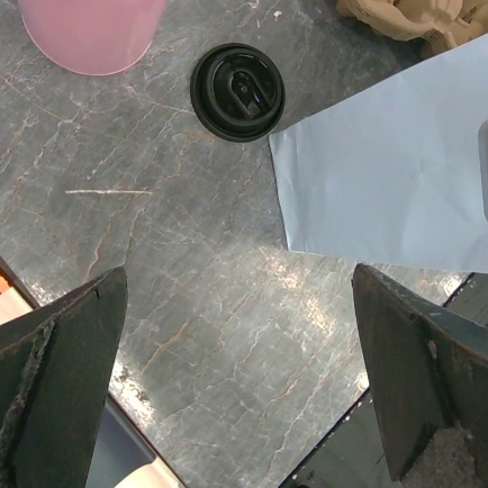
### Do you know how far the fingertips are from the black lid seen at column 235, row 86? Reply in plain English.
The fingertips are 275 mm from the black lid seen at column 235, row 86.

